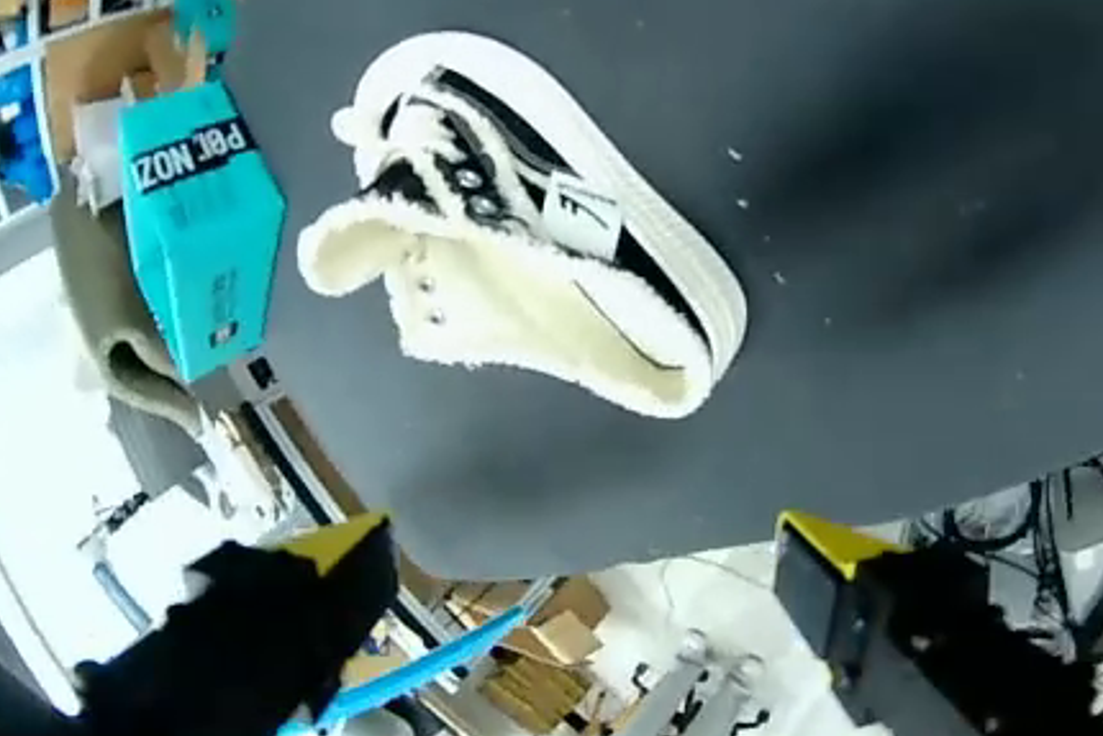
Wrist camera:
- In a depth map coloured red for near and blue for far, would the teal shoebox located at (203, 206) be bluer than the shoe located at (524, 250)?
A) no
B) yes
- B
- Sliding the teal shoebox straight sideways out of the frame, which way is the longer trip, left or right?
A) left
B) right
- B
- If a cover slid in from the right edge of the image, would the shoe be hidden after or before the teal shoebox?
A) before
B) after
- A
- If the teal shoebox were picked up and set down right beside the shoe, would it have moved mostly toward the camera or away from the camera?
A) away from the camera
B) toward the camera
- B
